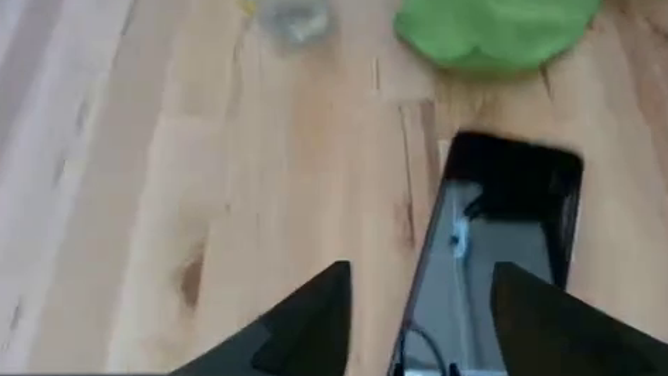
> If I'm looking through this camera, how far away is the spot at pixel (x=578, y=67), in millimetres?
278
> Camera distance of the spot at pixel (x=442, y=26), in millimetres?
293
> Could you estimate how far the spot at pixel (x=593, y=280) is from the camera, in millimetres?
217
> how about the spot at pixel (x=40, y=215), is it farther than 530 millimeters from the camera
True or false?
false
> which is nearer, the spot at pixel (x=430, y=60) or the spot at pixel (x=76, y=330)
spot at pixel (x=76, y=330)
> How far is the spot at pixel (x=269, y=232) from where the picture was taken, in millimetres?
262
